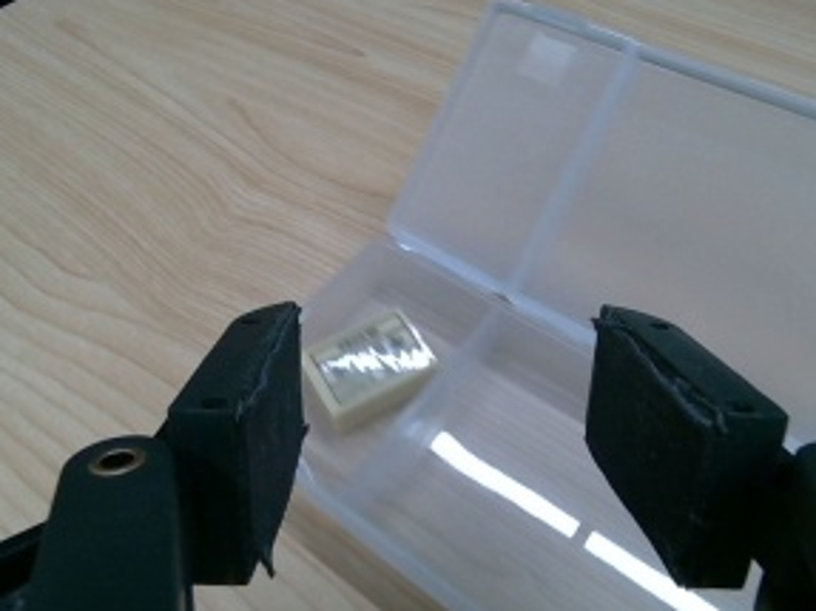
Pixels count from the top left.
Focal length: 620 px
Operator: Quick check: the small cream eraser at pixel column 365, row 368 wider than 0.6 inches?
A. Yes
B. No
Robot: A
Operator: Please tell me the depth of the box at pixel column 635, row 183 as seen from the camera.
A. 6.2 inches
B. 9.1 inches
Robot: A
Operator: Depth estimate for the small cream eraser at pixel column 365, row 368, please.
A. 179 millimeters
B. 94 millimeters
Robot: A
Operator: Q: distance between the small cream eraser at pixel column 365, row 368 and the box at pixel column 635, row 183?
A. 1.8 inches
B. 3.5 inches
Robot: B
